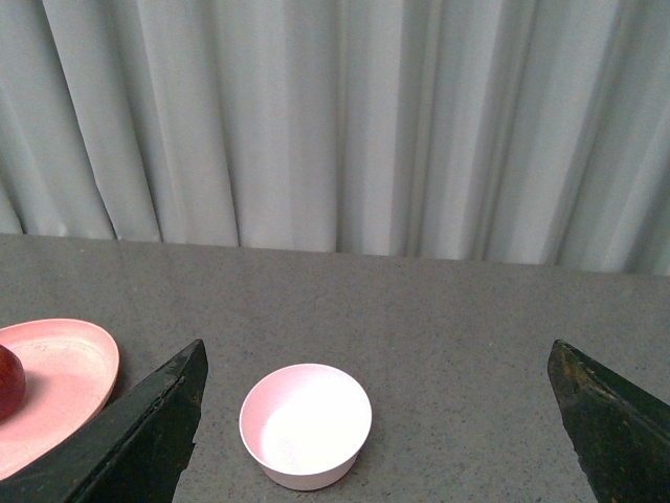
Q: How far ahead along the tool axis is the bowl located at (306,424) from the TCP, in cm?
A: 20.5
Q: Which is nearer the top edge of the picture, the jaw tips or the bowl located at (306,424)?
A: the jaw tips
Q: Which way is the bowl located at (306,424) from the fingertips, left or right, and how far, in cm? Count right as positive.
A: -3.9
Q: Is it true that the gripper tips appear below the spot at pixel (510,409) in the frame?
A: no
